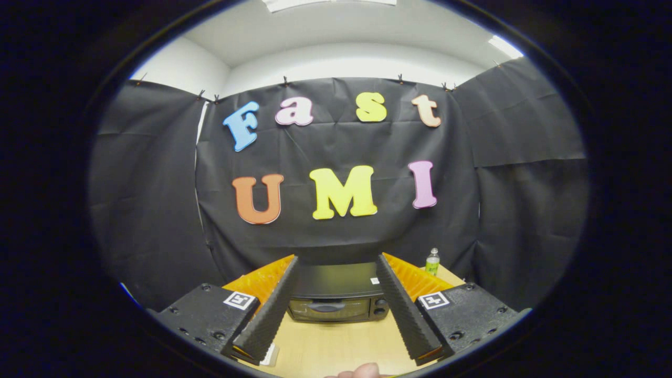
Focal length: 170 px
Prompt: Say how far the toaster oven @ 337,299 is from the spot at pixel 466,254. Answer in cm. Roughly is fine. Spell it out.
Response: One hundred centimetres

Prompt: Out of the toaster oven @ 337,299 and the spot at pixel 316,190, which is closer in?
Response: The toaster oven @ 337,299

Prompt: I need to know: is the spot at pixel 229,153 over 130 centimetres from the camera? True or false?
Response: False

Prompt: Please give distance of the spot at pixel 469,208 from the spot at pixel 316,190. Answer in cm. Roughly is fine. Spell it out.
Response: Ninety-eight centimetres

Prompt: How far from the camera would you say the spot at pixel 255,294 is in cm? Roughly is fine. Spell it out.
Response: Seven centimetres

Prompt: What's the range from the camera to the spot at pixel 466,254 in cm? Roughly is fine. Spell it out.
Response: Eighty-four centimetres

